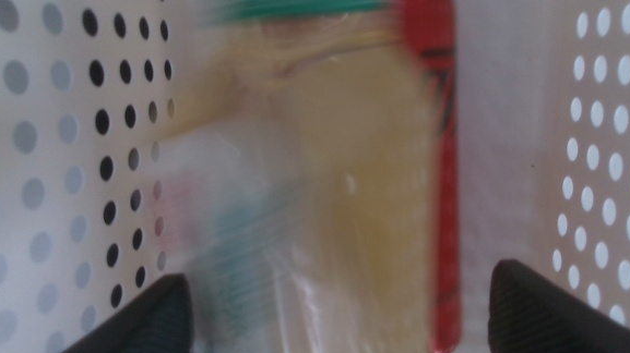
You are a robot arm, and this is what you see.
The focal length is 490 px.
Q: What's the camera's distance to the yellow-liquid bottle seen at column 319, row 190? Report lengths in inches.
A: I'd say 8.6 in.
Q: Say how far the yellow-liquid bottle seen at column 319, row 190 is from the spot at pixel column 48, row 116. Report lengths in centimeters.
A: I get 10.7 cm.
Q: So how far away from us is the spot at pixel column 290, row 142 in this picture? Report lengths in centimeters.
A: 22.1 cm.
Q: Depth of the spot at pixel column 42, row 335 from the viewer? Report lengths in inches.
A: The spot at pixel column 42, row 335 sits about 6.1 in away.
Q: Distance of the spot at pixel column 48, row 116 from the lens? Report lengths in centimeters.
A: That's 15.4 cm.
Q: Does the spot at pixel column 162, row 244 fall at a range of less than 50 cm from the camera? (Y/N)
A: Y
